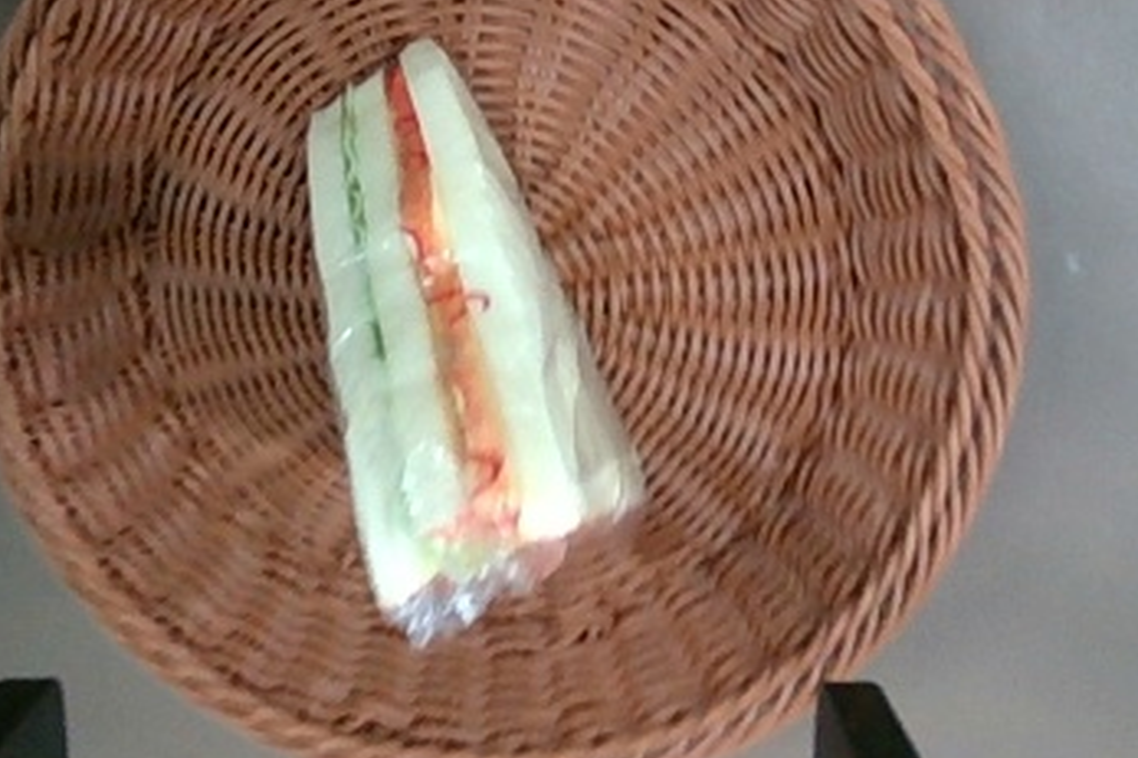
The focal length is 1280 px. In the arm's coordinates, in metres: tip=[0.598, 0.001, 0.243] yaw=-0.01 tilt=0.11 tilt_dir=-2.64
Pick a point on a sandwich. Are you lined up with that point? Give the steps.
Sandwich: pixel (450, 352)
Going straight down, the gripper lands at: (544, 392)
Error right in the image ≈ -0.023 m
Error up in the image ≈ 0.008 m
Image right, in the arm's axes = (cos(yaw), sin(yaw)) = (cos(-0.01), sin(-0.01)) = (1.000, -0.010)
Image up, in the arm's axes = (-sin(yaw), cos(yaw)) = (0.010, 1.000)
Move = error right * image right + error up * image up = -0.023 * (1.000, -0.010) + 0.008 * (0.010, 1.000) = (-0.023, 0.008) m
New position = tip + move = (0.598, 0.001) + (-0.023, 0.008) = (0.575, 0.009) m
Distance to move = sqrt((-0.023)^2 + 0.008^2) = 0.024 m
Lined up (within 0.02 m)? 0.024 >= 0.02, so no
